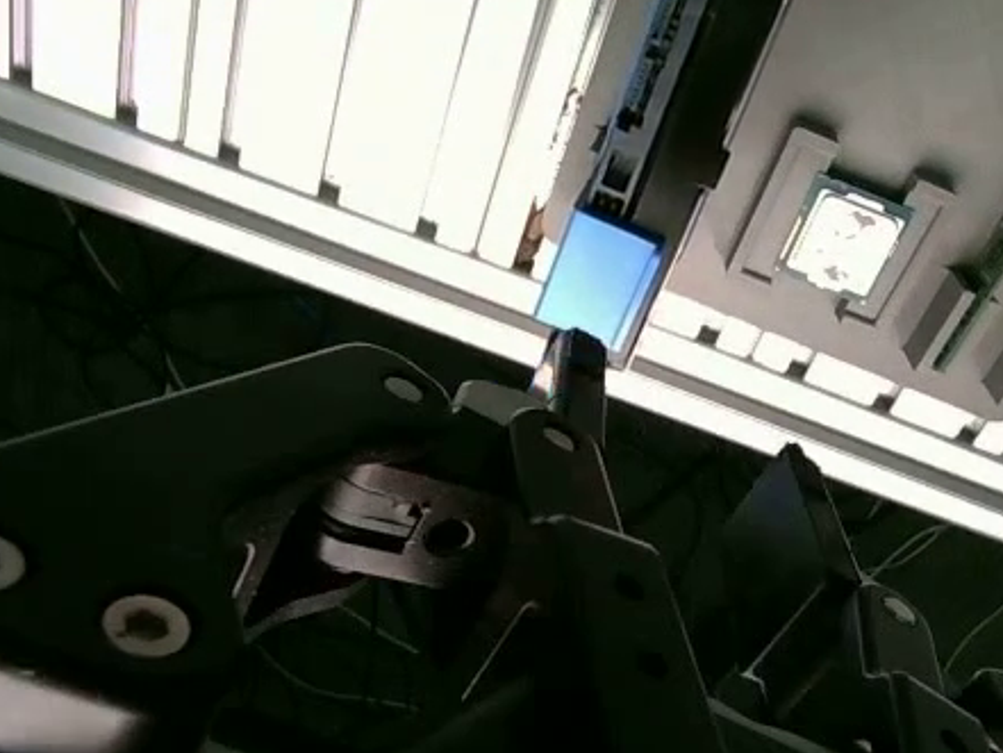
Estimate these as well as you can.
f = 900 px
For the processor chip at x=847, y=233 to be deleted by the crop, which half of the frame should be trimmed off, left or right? Right.
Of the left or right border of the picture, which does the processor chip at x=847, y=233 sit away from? Left.
